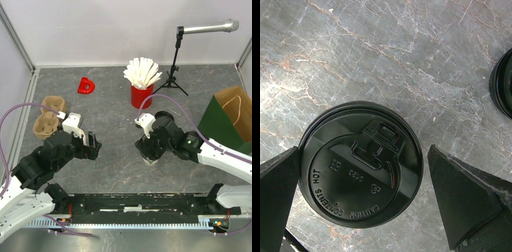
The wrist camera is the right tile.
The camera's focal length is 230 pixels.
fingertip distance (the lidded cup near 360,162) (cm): 0.8
